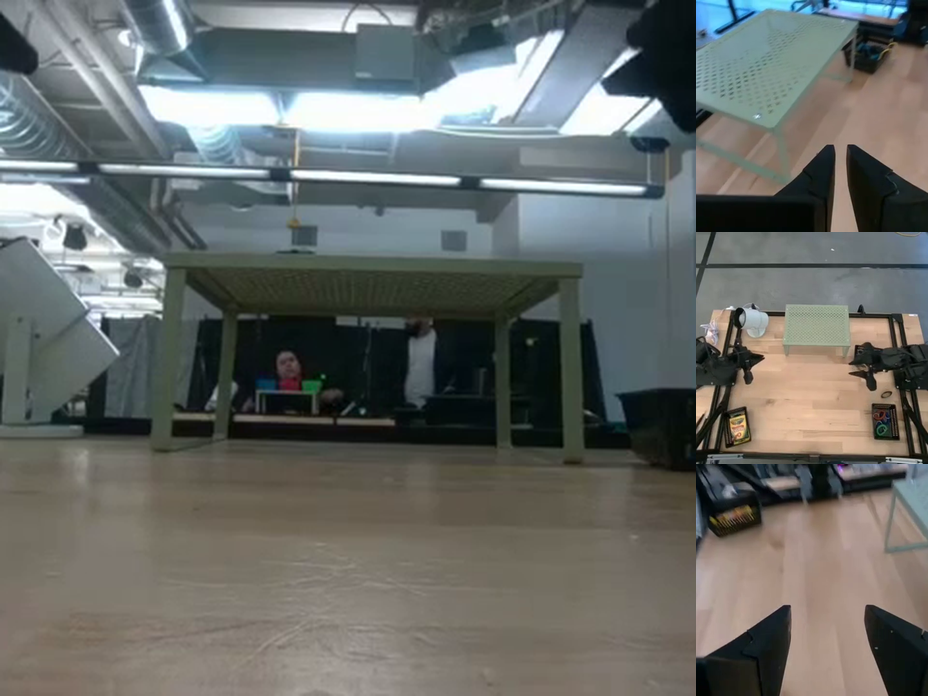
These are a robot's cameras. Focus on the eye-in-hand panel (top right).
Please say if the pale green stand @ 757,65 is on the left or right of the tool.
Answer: Left
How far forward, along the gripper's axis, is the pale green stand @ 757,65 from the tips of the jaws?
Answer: 0.250 metres
